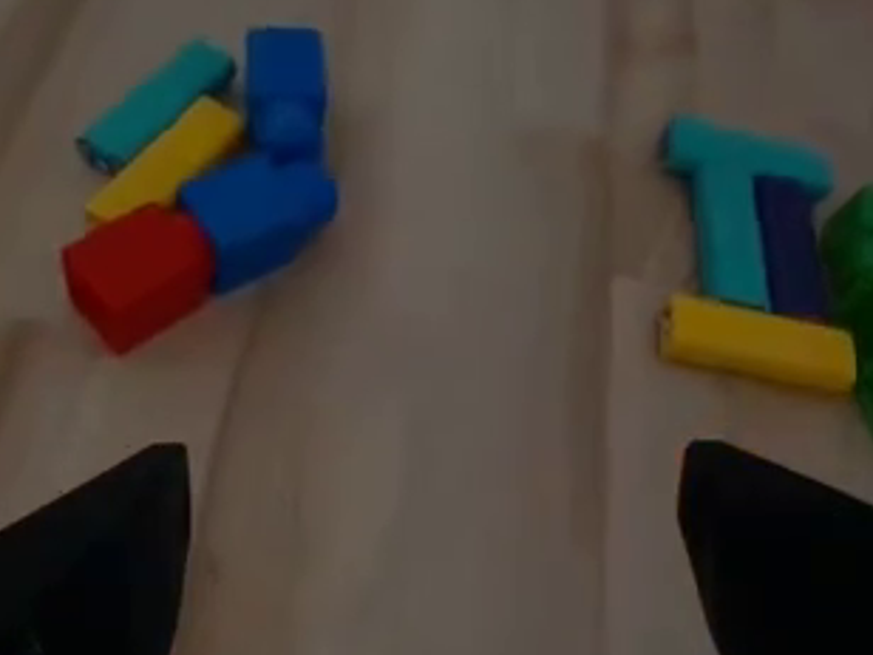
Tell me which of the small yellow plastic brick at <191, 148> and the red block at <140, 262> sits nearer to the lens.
Weighing the small yellow plastic brick at <191, 148> against the red block at <140, 262> for camera distance, the nearer is the red block.
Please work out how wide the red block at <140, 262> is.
From the image, the width of the red block at <140, 262> is estimated at 5.1 cm.
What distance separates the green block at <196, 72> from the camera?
The green block at <196, 72> lies at roughly 39.0 cm from the camera.
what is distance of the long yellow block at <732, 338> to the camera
Looking through the camera, the long yellow block at <732, 338> is about 35.8 cm away.
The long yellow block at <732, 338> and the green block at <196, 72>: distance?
Taking depth into account, the long yellow block at <732, 338> and the green block at <196, 72> are 24.5 cm apart.
